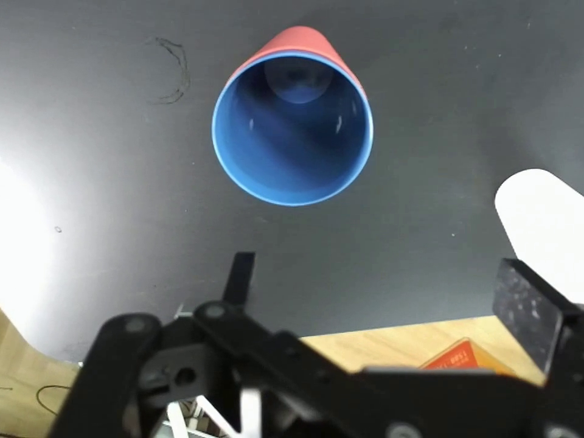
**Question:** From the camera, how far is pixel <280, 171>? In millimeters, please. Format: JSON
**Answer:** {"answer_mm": 298}

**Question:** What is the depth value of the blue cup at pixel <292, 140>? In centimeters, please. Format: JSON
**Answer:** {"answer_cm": 34}

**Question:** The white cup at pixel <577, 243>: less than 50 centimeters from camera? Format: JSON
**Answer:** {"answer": true}

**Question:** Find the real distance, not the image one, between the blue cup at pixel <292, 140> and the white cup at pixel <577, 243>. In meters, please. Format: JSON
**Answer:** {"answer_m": 0.22}

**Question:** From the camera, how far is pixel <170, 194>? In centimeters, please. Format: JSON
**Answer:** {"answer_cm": 46}

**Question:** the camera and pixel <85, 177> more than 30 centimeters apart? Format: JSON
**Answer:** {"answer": true}

